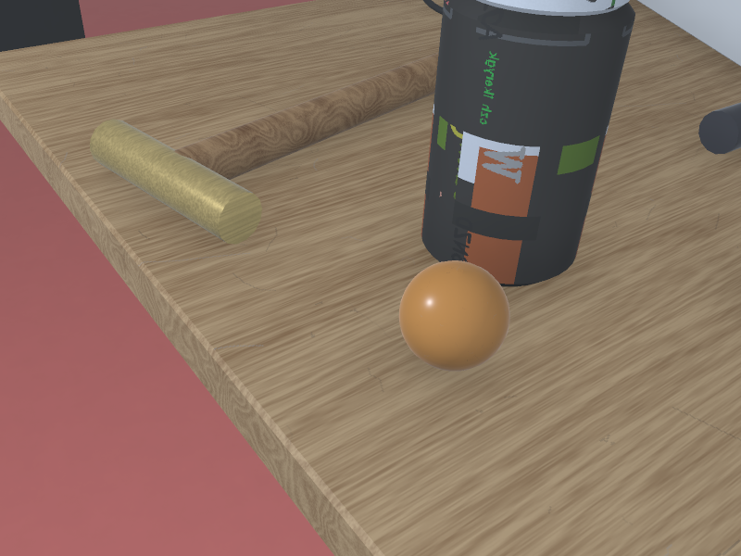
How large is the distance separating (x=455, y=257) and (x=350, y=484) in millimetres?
126

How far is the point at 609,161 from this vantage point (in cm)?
45.3

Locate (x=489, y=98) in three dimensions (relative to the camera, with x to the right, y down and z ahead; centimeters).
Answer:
(4.6, -6.9, 29.2)

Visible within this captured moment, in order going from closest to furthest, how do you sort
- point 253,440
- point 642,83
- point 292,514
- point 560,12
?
1. point 560,12
2. point 253,440
3. point 642,83
4. point 292,514

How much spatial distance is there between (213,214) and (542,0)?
0.17 meters

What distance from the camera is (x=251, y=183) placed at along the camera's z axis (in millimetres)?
414

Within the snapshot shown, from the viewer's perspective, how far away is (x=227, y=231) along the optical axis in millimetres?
356

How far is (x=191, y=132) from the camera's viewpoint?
1.514 ft

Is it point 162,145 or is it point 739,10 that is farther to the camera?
point 739,10

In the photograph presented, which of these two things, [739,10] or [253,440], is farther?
[739,10]

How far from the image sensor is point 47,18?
267.2cm

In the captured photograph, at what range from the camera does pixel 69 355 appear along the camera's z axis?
5.283 feet

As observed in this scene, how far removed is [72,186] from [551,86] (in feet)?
0.86

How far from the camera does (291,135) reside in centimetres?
42.4

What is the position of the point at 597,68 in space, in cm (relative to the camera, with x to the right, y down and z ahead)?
(8.6, -7.9, 28.4)

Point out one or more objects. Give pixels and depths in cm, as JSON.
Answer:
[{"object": "ball", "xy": [454, 315], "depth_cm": 27.2}]

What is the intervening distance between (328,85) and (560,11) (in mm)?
281

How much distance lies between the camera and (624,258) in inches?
14.55
